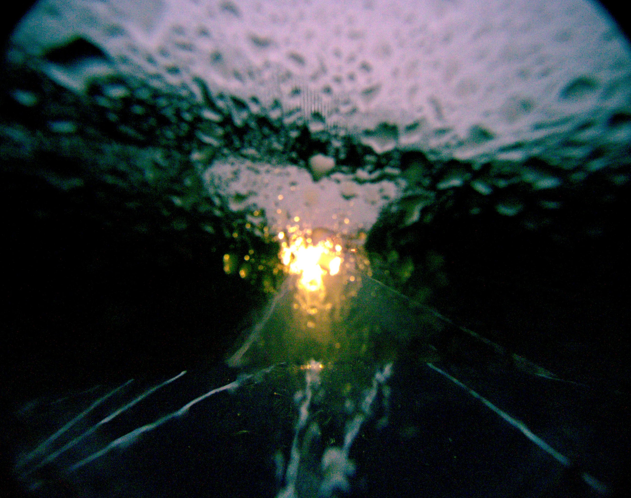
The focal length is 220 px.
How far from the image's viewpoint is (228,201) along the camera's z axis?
48.7 metres

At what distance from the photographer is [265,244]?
110 ft

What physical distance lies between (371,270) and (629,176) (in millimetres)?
14109

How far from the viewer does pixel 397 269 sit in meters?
14.0

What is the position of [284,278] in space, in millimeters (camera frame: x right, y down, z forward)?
(-1915, 1558, 13021)

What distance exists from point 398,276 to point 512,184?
946 centimetres

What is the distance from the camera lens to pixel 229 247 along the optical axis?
18.3 meters

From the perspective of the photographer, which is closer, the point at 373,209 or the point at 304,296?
the point at 304,296

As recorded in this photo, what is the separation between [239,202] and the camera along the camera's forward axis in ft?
198

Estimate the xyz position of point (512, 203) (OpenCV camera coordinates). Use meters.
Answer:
(15.78, -3.82, 17.84)

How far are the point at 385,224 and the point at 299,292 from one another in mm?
38273

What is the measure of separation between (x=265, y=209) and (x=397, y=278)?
2287cm

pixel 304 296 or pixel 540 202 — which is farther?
pixel 540 202

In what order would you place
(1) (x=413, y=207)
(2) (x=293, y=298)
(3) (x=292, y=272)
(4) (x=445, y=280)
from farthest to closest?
(1) (x=413, y=207) → (3) (x=292, y=272) → (4) (x=445, y=280) → (2) (x=293, y=298)

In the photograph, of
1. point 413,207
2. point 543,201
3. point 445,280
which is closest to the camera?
point 445,280

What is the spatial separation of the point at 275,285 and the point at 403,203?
99.6 feet

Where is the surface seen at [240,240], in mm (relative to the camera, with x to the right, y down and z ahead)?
(-8147, -1193, 23769)

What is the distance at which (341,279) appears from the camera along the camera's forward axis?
10.8m

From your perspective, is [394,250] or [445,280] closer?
[445,280]

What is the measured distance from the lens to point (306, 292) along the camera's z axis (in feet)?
26.1

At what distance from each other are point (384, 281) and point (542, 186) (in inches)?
590

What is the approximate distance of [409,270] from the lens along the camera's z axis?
44.0ft

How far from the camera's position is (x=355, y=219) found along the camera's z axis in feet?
9.14
